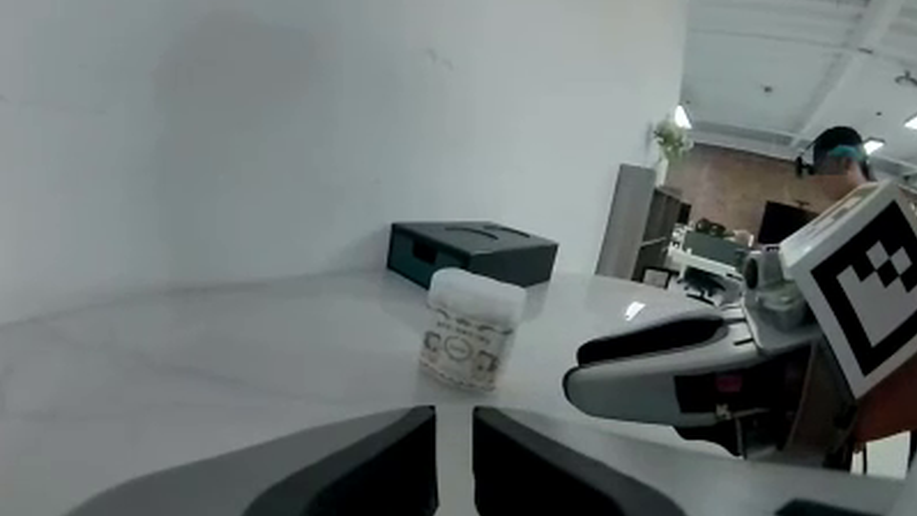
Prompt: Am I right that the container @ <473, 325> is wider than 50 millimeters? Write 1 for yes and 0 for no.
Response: 1

